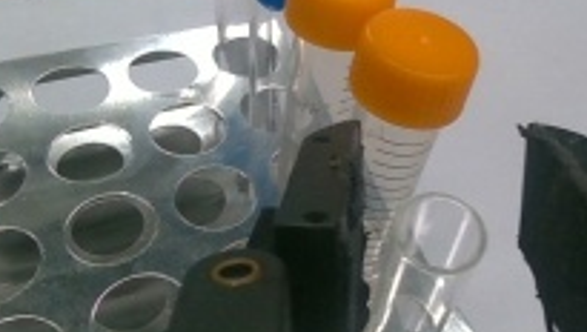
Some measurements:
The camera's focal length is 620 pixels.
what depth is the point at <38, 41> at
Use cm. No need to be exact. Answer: ~29 centimetres
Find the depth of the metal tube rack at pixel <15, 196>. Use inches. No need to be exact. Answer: ~6 inches
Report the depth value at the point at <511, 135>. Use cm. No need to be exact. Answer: ~27 centimetres
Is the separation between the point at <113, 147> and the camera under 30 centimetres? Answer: yes
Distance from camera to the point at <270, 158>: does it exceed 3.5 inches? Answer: yes
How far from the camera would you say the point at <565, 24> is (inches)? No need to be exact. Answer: ~13 inches
